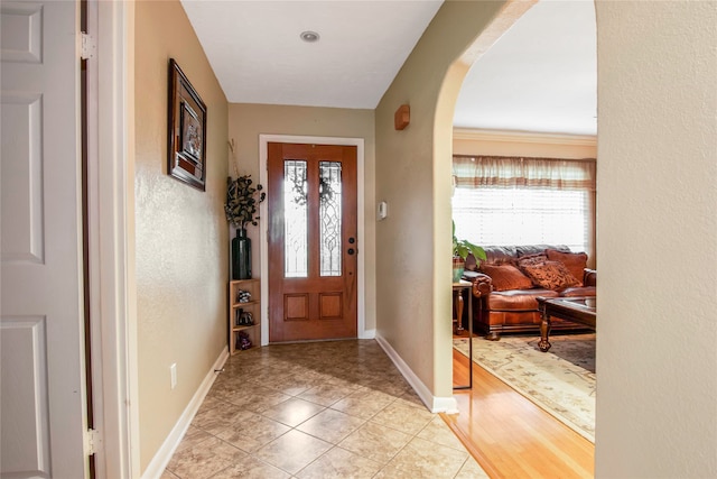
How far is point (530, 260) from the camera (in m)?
4.430
